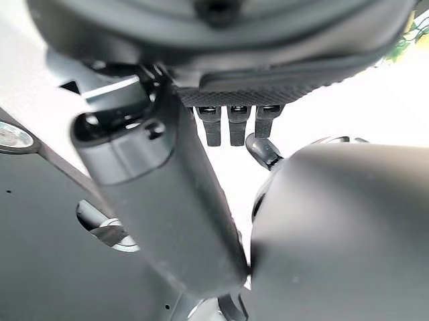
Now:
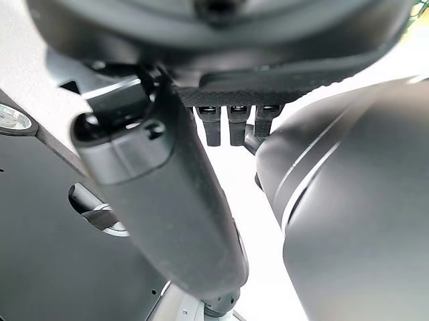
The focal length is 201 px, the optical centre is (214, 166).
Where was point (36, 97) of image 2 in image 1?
[37, 114]
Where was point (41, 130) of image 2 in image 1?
[43, 147]
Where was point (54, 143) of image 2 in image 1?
[57, 159]
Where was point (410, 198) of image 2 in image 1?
out of view
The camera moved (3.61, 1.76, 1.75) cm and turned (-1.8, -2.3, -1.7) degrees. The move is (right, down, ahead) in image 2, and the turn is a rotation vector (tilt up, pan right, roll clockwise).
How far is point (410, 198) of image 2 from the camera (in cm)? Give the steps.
Same point in image 1: out of view, so can't triangulate
Depth by eye ~ 6.7 cm
